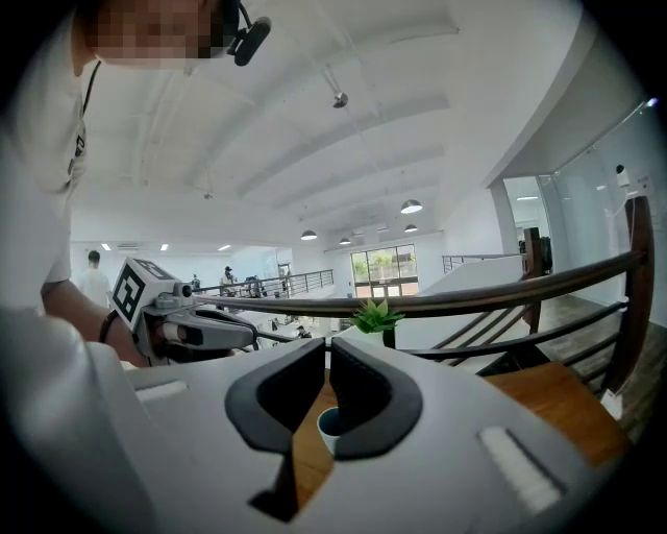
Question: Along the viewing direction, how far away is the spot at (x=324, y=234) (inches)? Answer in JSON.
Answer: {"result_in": 271.9}

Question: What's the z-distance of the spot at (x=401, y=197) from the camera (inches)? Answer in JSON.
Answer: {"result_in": 209.6}

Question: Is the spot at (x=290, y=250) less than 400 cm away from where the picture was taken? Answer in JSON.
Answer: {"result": false}

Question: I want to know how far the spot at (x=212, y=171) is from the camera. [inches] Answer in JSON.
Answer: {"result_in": 116.2}

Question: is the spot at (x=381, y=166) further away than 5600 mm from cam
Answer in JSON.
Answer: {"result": false}

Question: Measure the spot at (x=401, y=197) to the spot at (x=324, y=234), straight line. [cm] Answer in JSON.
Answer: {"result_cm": 350.2}

